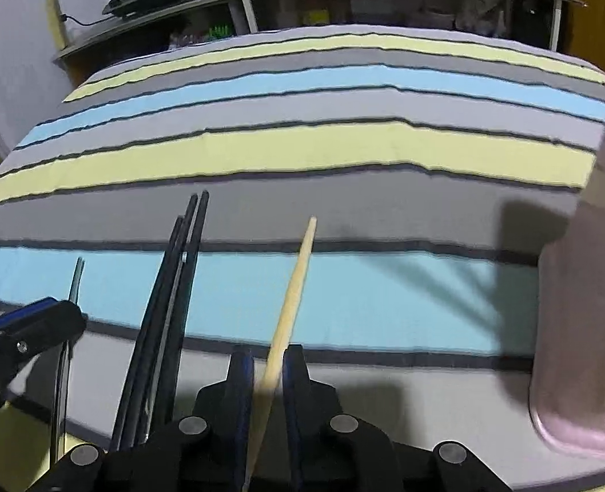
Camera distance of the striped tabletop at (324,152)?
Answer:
It's 20.3 cm away.
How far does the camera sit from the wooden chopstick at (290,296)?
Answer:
Somewhere near 14.4 cm.
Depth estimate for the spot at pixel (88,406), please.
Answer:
12.0 cm or so.
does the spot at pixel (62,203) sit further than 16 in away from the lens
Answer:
Nope
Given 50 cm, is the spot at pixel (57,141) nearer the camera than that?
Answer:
Yep
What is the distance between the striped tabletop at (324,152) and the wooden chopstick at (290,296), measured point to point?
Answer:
About 9.8 cm, straight-line.
